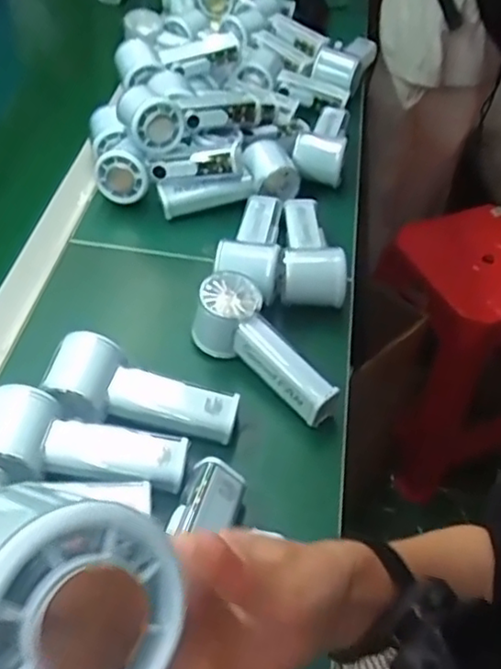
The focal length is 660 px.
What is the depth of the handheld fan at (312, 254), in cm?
66.3
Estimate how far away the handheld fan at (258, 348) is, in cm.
56.3
